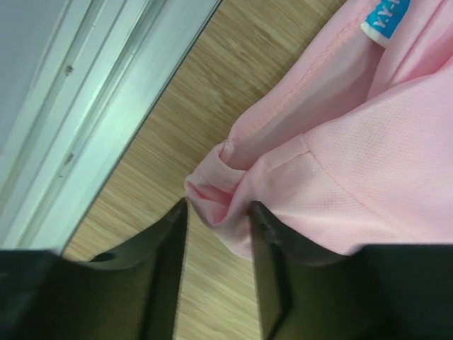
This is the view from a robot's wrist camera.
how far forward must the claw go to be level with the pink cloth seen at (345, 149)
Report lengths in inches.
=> 0.3in
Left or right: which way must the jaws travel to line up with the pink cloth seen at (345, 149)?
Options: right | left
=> right
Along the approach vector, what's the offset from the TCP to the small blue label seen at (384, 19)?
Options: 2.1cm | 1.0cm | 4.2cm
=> 4.2cm
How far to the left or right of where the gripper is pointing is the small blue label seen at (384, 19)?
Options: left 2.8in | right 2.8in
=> right 2.8in
